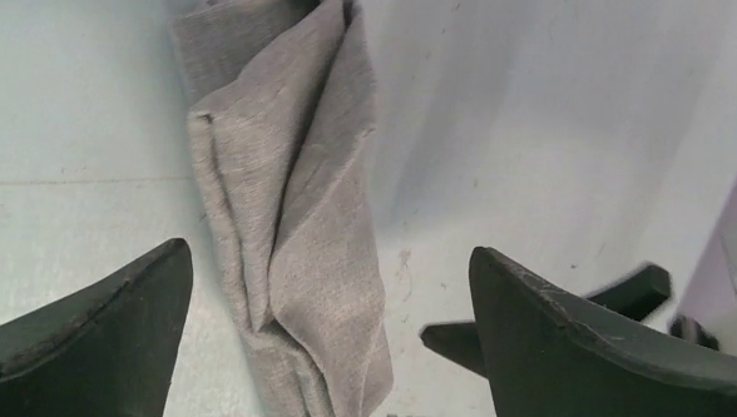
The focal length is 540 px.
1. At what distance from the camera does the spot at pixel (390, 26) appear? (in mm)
272
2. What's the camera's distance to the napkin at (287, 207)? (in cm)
21.7
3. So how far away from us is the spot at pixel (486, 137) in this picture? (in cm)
35.8
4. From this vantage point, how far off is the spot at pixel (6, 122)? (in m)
0.178
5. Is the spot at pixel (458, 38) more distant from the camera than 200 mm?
yep
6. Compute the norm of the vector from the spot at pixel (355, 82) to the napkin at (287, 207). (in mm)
57
